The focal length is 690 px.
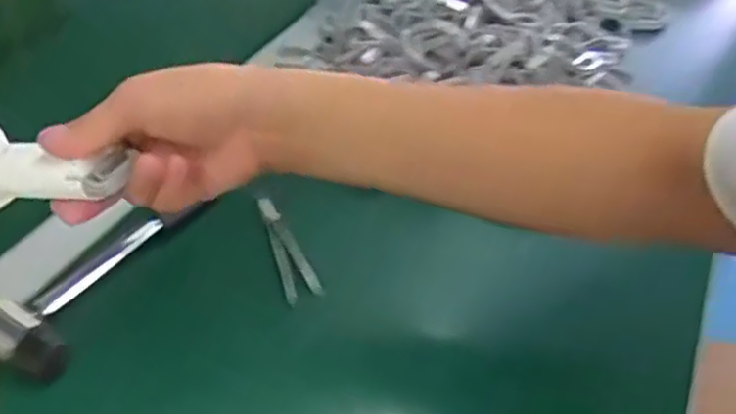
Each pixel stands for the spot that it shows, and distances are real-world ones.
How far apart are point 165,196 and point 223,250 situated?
11.6cm

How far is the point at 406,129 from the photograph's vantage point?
0.368 meters

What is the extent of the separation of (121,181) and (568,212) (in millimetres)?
246

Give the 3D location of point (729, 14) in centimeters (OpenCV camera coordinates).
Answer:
(50.9, -27.2, 107.1)

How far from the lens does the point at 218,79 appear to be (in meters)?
0.361

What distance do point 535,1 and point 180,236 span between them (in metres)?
0.538

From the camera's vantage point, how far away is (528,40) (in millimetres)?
743

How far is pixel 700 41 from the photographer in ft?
3.590

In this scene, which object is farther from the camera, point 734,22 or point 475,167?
point 734,22

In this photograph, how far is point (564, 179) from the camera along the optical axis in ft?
1.261

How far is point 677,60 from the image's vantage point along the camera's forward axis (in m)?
1.114

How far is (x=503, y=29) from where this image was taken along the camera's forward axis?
740mm

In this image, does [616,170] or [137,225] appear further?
[137,225]

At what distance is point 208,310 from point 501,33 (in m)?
0.424

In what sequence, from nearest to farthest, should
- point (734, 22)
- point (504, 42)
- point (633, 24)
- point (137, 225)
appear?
point (137, 225) < point (504, 42) < point (633, 24) < point (734, 22)

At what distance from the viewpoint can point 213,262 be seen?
0.480m

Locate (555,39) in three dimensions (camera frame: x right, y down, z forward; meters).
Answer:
(0.193, -0.175, 0.768)

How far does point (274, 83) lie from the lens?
0.361 metres

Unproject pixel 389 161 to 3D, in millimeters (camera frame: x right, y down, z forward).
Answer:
(10, -24, 381)

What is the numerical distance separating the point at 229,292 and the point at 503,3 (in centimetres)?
49.7

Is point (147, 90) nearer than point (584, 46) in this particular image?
Yes

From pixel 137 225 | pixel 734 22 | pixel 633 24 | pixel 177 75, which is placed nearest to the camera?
pixel 177 75

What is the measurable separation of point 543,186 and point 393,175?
81 millimetres
